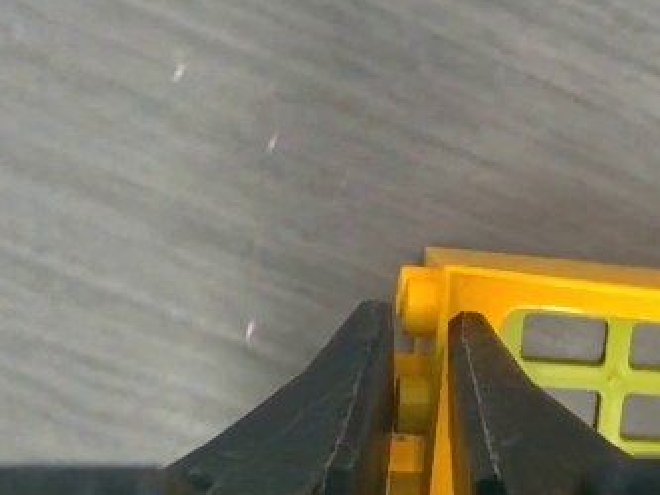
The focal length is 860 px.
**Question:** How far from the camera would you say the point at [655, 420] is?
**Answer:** That's 0.161 m.

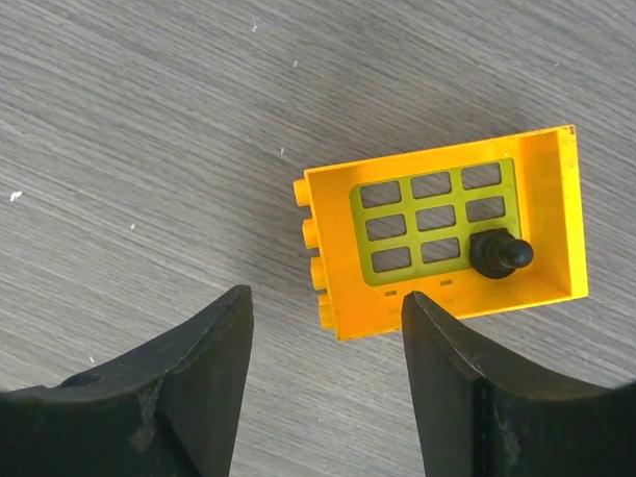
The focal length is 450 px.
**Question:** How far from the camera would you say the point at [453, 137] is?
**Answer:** That's 0.186 m.

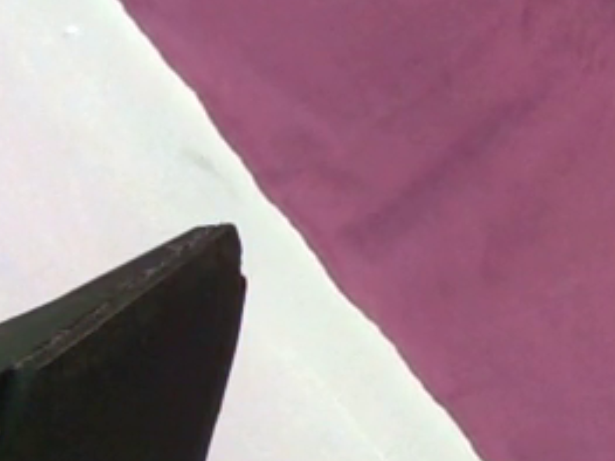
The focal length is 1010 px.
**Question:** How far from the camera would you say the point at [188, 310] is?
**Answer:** That's 0.135 m.

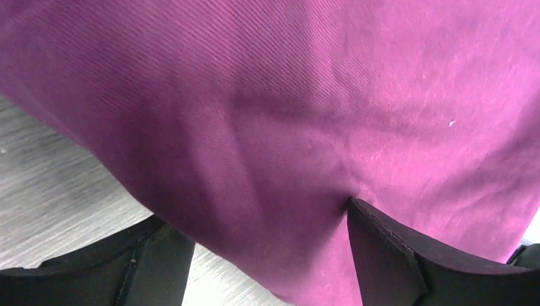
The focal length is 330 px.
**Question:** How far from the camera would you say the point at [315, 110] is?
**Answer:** That's 0.125 m.

